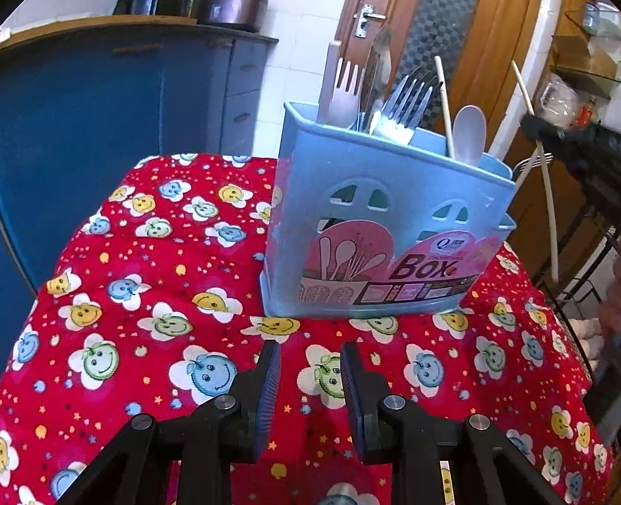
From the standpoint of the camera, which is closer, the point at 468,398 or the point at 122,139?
the point at 468,398

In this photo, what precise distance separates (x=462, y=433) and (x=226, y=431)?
0.226 ft

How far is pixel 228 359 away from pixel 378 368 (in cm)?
9.5

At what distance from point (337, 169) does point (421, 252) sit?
75 millimetres

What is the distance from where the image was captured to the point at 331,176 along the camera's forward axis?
0.13 meters

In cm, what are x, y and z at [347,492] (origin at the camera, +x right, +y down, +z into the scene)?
(2.0, 13.0, 11.0)

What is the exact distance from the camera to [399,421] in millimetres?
65

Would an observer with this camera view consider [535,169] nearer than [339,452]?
No

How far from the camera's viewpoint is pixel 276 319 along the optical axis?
19.0 centimetres

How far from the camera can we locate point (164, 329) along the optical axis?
0.17 meters

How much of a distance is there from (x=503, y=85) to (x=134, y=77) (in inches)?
57.09

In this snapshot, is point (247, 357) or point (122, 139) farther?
point (122, 139)

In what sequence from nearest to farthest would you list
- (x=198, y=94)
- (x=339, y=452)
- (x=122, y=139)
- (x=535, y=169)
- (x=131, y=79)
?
(x=339, y=452) → (x=131, y=79) → (x=122, y=139) → (x=198, y=94) → (x=535, y=169)

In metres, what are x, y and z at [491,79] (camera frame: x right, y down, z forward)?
(0.845, -0.845, 0.937)

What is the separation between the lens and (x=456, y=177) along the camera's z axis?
13.3 cm

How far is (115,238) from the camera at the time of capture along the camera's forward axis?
0.721ft

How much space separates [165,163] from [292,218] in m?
0.29

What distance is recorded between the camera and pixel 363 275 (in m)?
0.17

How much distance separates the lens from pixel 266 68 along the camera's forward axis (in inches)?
45.13

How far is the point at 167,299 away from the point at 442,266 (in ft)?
0.67

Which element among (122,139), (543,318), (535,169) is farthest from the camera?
(535,169)

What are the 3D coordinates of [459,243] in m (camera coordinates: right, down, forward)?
(0.095, -0.007, 0.161)

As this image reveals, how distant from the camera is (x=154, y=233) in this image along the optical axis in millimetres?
245
